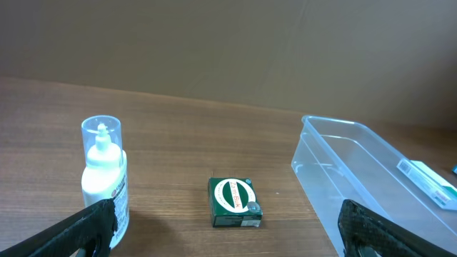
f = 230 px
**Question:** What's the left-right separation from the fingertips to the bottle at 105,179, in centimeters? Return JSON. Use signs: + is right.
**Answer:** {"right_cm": -10.5}

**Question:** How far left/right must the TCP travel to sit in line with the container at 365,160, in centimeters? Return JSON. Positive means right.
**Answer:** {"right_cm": 24.3}

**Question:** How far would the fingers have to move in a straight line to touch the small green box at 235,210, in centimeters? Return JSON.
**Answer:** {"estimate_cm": 20.3}

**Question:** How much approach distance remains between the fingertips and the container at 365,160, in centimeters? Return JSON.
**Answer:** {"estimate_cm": 27.4}

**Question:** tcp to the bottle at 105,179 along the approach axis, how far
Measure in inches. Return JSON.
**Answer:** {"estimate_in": 3.4}

